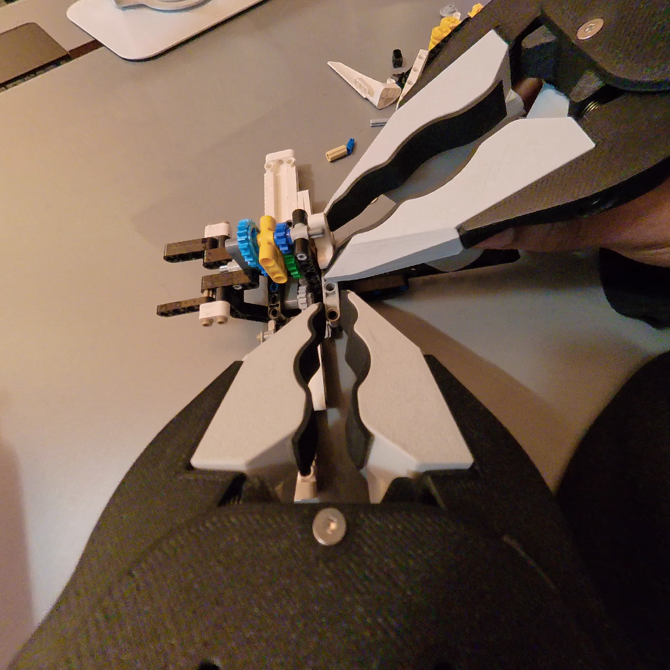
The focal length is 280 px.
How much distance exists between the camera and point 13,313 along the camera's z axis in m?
0.19

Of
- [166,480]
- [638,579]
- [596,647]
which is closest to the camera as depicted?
[596,647]

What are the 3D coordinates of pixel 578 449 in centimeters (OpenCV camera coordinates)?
(12.6, 5.9, 14.6)

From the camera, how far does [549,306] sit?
17.7 cm

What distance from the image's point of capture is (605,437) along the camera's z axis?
0.14m

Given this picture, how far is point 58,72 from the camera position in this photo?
0.945 ft

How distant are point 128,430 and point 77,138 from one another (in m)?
0.27

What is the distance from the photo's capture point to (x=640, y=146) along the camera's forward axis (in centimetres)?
7.5

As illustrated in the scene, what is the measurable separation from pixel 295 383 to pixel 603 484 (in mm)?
150

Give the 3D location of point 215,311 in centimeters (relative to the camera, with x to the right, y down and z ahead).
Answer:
(-6.0, -1.2, 14.0)

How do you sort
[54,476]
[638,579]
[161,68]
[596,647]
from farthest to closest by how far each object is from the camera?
[161,68] > [54,476] > [638,579] > [596,647]

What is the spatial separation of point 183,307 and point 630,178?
176 mm

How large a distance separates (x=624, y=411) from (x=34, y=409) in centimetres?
32.2

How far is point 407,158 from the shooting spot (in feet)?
0.41

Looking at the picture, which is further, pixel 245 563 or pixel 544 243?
pixel 544 243

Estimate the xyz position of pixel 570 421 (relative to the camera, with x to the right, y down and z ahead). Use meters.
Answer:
(0.127, 0.047, 0.151)

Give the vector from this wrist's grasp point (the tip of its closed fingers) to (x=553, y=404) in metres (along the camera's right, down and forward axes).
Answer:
(0.121, 0.053, 0.002)

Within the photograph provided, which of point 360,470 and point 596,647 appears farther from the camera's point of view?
point 360,470

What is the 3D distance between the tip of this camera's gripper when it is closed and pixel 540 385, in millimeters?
124

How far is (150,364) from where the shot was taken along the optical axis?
0.17 metres

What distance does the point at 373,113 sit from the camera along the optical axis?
9.83 inches

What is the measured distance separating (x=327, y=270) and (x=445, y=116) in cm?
7.7

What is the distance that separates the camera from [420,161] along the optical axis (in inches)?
5.04

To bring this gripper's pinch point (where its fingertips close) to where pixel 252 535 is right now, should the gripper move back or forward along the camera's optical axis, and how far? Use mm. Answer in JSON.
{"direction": "back", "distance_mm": 104}

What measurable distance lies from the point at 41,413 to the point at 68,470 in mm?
40

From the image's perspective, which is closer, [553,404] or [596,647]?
[596,647]

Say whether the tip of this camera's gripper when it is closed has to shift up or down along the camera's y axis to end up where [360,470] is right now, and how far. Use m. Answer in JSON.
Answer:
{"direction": "down", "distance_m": 0.080}
